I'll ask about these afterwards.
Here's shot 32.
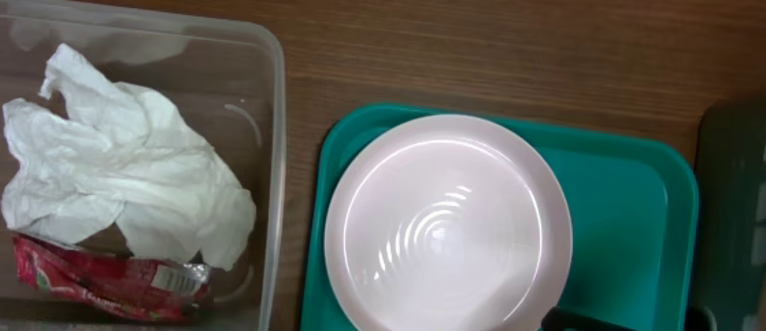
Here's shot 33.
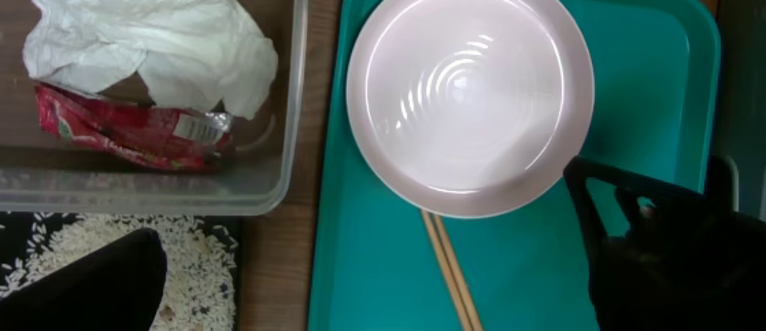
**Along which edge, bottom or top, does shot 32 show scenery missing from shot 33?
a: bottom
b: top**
b

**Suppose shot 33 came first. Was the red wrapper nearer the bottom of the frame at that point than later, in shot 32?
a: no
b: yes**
a

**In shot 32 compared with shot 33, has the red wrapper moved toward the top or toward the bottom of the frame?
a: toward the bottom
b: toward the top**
a

